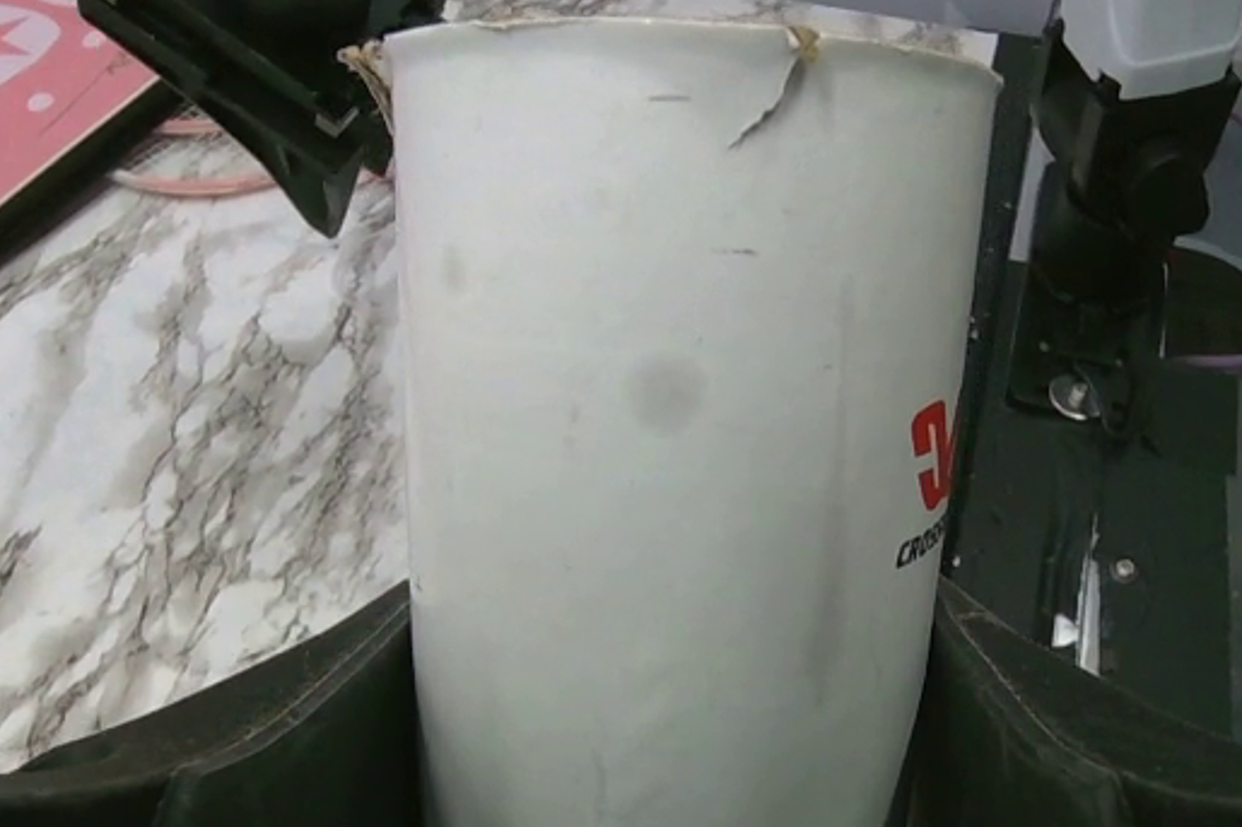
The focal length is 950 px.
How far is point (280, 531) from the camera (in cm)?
43.9
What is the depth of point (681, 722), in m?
0.087
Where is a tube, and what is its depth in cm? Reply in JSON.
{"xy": [666, 427], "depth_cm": 8.0}
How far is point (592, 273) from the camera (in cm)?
7.7
